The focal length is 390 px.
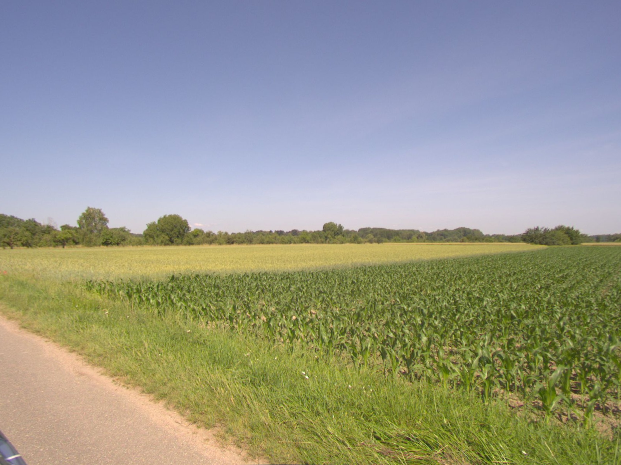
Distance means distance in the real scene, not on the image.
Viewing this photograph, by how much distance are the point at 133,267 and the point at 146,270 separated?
3.86 ft

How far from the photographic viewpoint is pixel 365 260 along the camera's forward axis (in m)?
35.2

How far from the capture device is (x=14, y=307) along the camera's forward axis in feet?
25.7

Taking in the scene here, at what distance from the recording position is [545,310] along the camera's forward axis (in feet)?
33.7

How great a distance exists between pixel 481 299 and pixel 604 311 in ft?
9.24

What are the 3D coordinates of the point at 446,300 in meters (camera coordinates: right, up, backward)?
(3.90, -1.88, -11.34)

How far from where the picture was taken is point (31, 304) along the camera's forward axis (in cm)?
777

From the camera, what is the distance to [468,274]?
70.5ft

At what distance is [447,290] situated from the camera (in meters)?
14.0

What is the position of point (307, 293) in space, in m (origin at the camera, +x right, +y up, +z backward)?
(-0.09, -2.08, -13.66)

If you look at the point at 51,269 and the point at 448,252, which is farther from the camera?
the point at 448,252

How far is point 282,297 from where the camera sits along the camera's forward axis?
13627 mm

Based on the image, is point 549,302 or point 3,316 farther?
point 549,302

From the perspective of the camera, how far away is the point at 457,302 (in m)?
10.2

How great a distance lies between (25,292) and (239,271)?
12307mm

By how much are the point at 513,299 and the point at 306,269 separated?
15801 millimetres

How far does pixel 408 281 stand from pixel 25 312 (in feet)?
49.2

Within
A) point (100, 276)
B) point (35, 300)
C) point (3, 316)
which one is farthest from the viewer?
point (100, 276)

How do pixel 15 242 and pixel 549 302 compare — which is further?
pixel 15 242

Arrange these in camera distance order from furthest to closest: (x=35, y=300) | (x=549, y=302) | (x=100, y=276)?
(x=100, y=276)
(x=549, y=302)
(x=35, y=300)

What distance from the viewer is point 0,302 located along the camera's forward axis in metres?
8.42

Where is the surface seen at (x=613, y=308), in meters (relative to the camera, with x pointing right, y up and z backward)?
(7.95, -1.94, -10.69)

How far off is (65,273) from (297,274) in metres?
10.8
